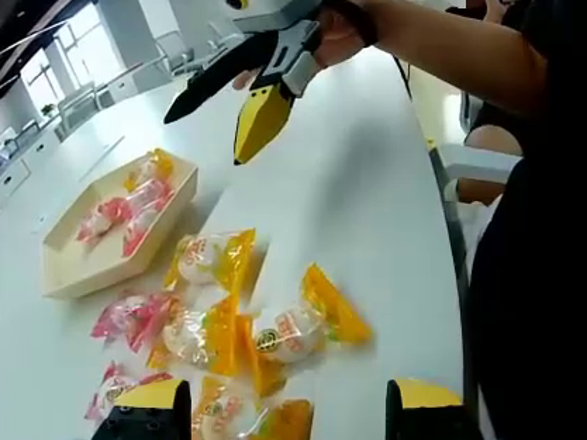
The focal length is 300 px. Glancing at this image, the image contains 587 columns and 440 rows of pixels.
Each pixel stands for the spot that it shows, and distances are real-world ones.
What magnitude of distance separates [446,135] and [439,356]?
66.19 inches

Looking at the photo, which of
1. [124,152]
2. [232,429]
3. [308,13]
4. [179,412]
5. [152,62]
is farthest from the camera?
[152,62]

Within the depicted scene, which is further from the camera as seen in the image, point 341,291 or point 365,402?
point 341,291

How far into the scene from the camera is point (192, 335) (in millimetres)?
147

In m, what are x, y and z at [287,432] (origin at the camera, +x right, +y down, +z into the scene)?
(-0.002, 0.096, 0.109)

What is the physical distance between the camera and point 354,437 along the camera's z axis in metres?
0.111

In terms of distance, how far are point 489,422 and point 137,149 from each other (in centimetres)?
58.3

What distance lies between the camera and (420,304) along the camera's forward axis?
156 mm

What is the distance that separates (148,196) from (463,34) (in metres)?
0.352

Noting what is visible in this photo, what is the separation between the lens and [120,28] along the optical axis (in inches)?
118.23

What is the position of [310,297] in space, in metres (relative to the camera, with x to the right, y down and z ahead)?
(0.009, 0.041, 0.153)

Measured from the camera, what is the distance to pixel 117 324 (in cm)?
17.1

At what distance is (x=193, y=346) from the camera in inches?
5.66

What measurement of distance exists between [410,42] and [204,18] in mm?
4483

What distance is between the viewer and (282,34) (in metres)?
0.211

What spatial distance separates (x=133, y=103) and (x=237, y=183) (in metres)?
0.842

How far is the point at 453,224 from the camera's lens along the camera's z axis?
298mm

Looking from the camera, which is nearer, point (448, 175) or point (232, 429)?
point (232, 429)

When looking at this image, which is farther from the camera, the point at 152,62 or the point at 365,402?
the point at 152,62

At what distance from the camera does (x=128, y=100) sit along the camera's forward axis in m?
0.951

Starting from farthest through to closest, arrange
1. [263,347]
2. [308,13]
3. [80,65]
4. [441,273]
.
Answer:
[80,65], [308,13], [441,273], [263,347]

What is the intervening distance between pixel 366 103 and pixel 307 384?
35.1 cm

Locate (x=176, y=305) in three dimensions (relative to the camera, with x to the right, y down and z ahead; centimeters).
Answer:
(-7.6, 5.5, 17.6)
